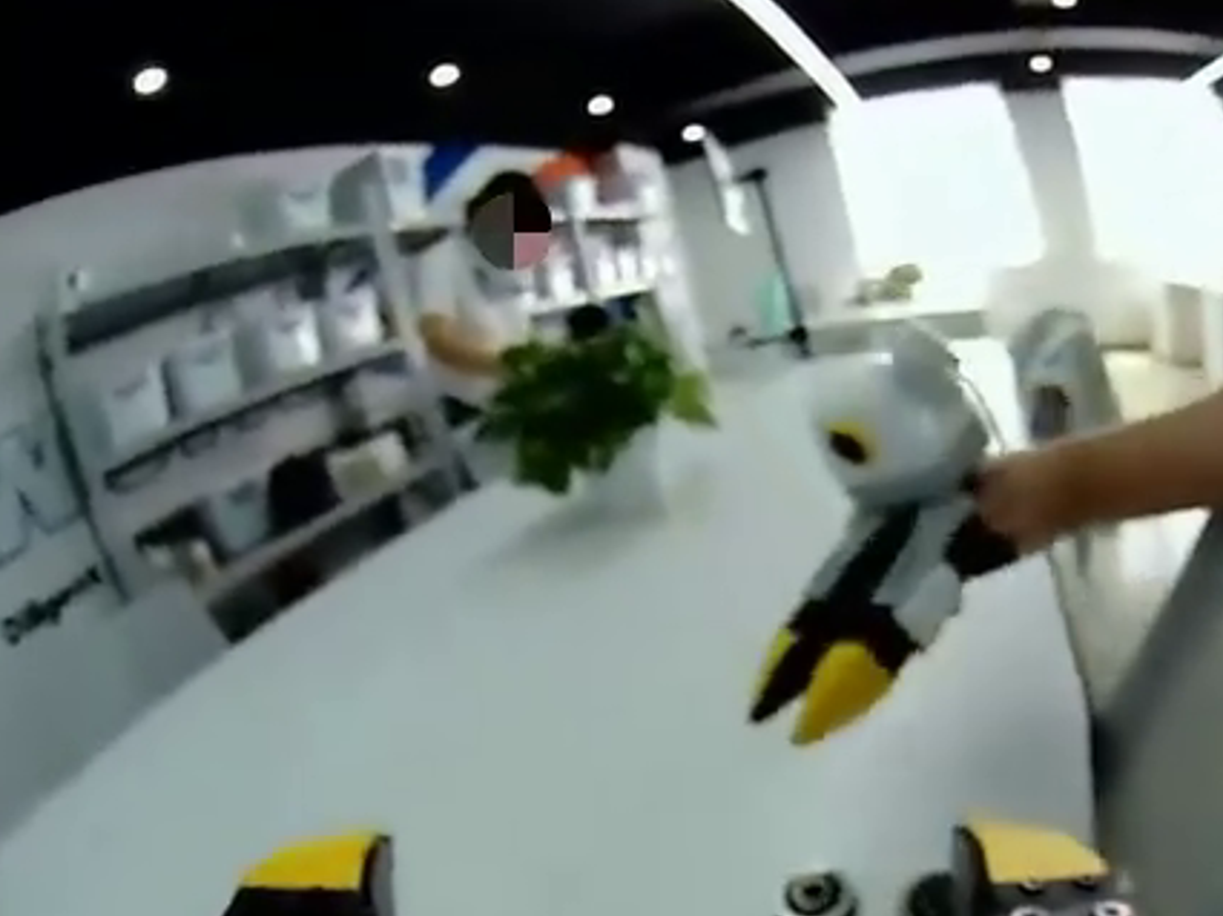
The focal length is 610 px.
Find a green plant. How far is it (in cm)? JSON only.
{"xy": [572, 400], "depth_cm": 83.2}
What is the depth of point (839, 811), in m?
0.337
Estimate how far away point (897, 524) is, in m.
0.291
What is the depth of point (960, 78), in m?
3.326
